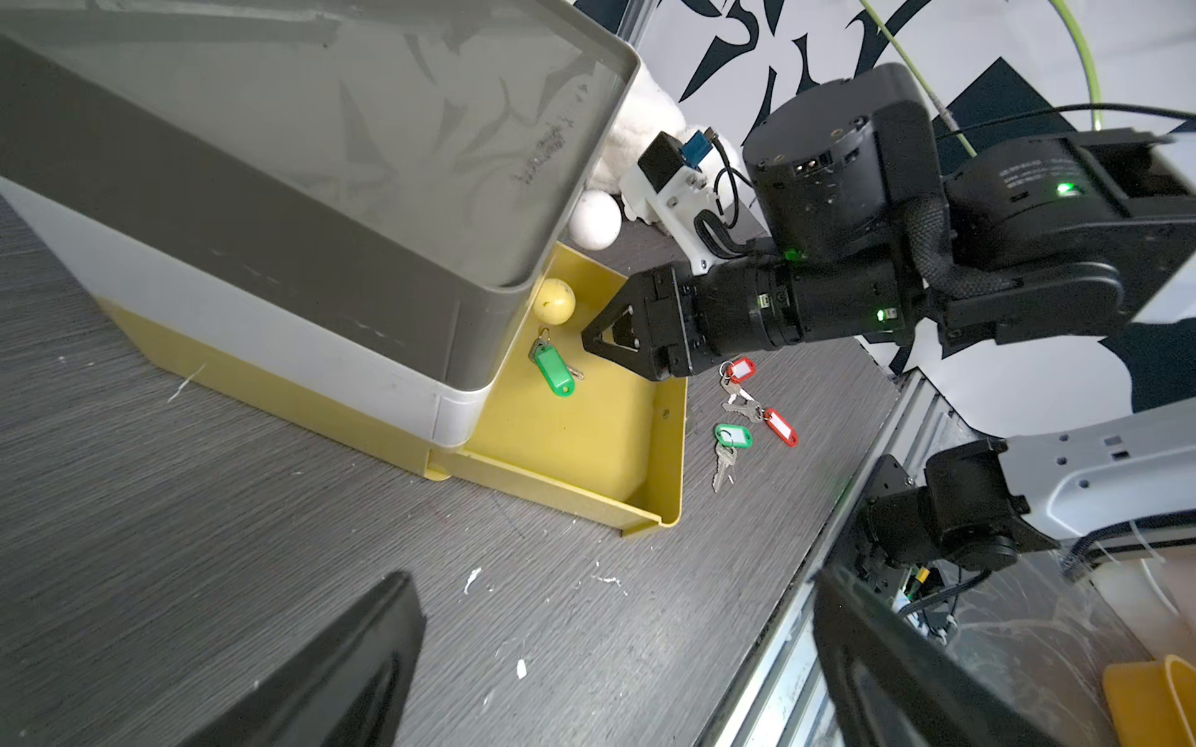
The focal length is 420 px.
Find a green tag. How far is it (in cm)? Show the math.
Location: (545, 356)
Edges: (536, 342), (570, 395)
Apparent span = √((570 - 536)² + (395 - 342)²) = 63 px
True span ≈ 5.3 cm
Depth = focal length · true span / apparent span = 420 · 5.3 / 63 = 35.3 cm
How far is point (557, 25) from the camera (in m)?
0.233
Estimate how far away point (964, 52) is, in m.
0.496
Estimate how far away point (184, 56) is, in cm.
12.6
